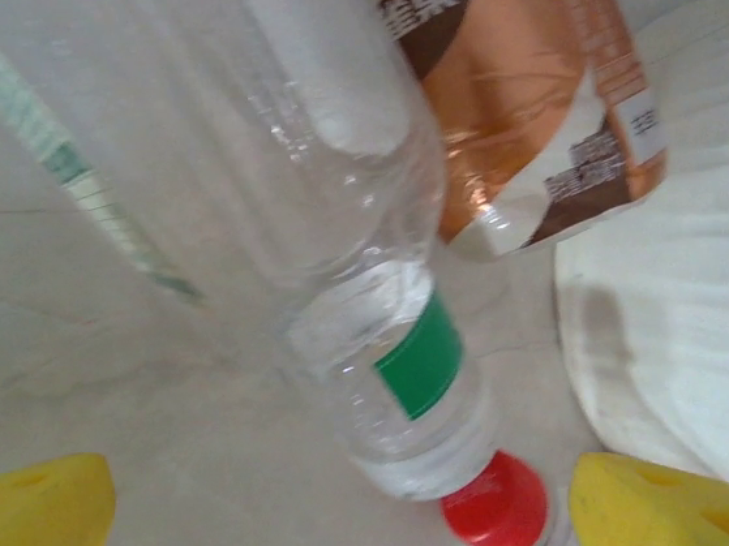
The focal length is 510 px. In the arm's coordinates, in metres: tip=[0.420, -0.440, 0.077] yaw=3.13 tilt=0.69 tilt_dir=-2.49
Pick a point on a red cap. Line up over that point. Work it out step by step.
Red cap: pixel (496, 514)
Going straight down, the gripper lands at: (237, 413)
Gap right in the picture ≈ 0.065 m
Gap up in the picture ≈ -0.032 m
Picture right, in the arm's axes = (cos(yaw), sin(yaw)) = (cos(3.13), sin(3.13)) = (-1.000, 0.012)
Picture up, in the arm's axes = (-sin(yaw), cos(yaw)) = (-0.012, -1.000)
Move = gap right × picture right + gap up × picture up = 0.065 × (-1.000, 0.012) + (-0.032) × (-0.012, -1.000) = (-0.065, 0.033) m
New position = tip + move = (0.420, -0.440) + (-0.065, 0.033) = (0.355, -0.407) m
Length of the move = √((-0.065)² + 0.033²) = 0.073 m
Lined up before moving (within 0.02 m)? 0.073 ≥ 0.02, so no
